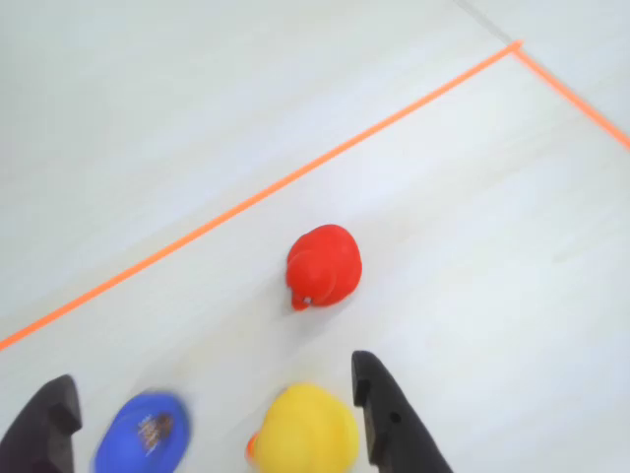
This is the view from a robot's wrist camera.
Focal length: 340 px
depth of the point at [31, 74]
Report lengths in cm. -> 44.3
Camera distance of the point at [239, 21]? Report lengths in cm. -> 43.5
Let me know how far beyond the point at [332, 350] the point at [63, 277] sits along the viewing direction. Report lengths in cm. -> 6.9
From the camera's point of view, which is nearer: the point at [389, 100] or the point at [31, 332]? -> point at [31, 332]
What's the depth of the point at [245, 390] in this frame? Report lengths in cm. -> 23.8
